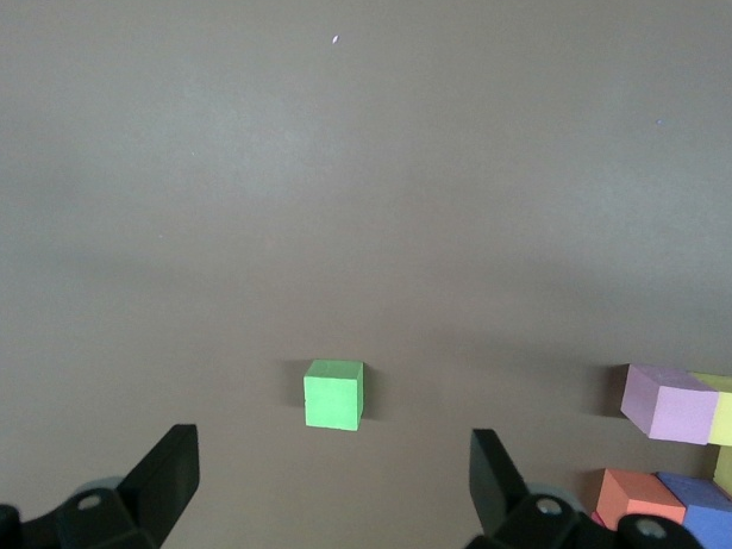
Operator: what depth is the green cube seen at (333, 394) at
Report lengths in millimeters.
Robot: 507 mm
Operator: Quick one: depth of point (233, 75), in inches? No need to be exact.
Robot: 20 in
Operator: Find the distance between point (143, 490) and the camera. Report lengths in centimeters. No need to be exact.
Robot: 11 cm
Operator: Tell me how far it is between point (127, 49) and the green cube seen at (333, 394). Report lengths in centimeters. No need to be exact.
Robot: 46 cm
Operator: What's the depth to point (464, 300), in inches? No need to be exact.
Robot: 21 in
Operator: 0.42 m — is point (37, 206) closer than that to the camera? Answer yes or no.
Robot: no
